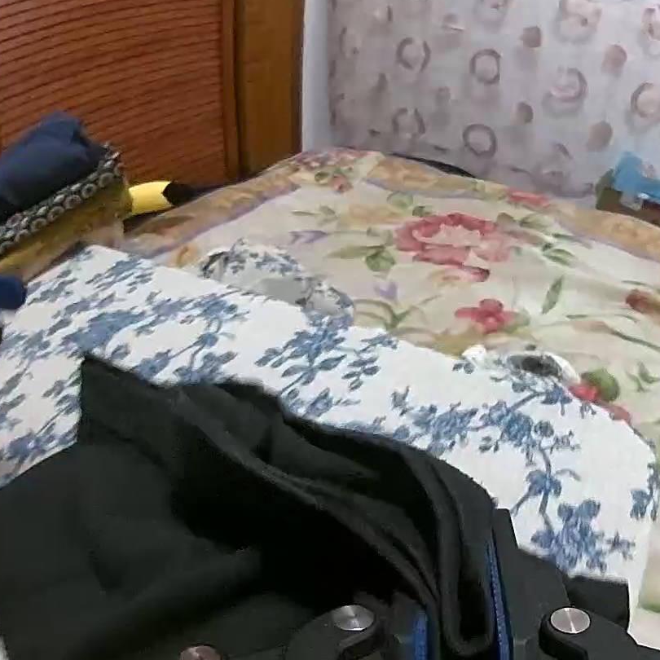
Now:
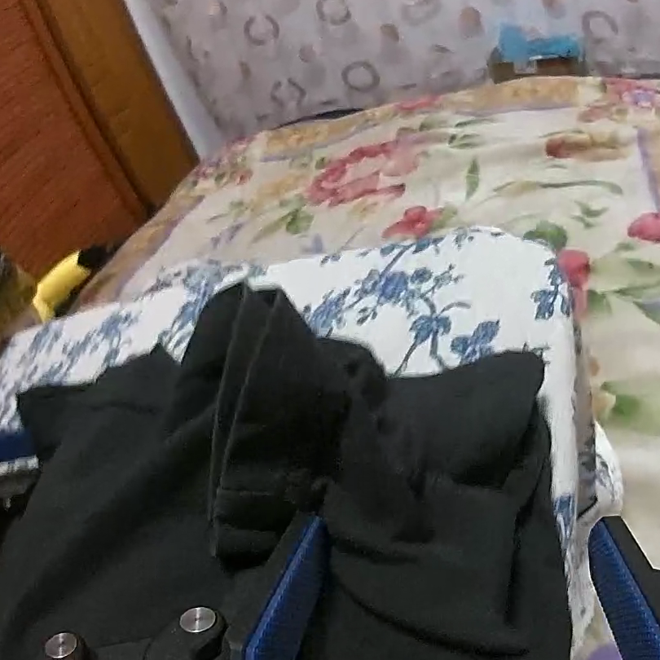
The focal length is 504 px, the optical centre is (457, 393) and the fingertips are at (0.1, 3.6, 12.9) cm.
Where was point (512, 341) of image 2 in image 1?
[608, 527]
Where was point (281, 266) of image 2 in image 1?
[409, 347]
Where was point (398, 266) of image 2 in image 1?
[524, 409]
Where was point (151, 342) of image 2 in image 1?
[256, 353]
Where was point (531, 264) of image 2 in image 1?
[636, 461]
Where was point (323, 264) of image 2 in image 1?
[455, 370]
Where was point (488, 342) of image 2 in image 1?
[588, 520]
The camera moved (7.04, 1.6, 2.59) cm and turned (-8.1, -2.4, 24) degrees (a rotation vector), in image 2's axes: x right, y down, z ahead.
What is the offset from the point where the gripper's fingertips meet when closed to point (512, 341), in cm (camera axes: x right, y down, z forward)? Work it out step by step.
Match in image 1: (608, 527)
Lens distortion: too large to triangulate
Depth by eye ≈ 19.4 cm
Right of the camera = (x − centre x) × depth / focal length = (512 − 457) × 19.4 / 504 = 2.1 cm
Down from the camera = (y − centre y) × depth / focal length = (341 − 393) × 19.4 / 504 = -2.0 cm
Offset = (right, down, depth) − fingertips = (2.1, -2.0, 19.4) − (0.1, 3.6, 12.9) = (2.0, -5.6, 6.5) cm
Would closing now pinch that exact spot? no
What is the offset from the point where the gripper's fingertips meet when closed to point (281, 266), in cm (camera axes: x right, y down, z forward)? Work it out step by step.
Match in image 1: (409, 347)
Lens distortion: too large to triangulate
Depth by eye ≈ 27.2 cm
Right of the camera ≈ -10.2 cm
Down from the camera ≈ -7.3 cm
Offset = (right, down, depth) − fingertips = (-10.2, -7.3, 27.2) − (0.1, 3.6, 12.9) = (-10.3, -10.9, 14.3) cm
Would closing now pinch that exact spot? no
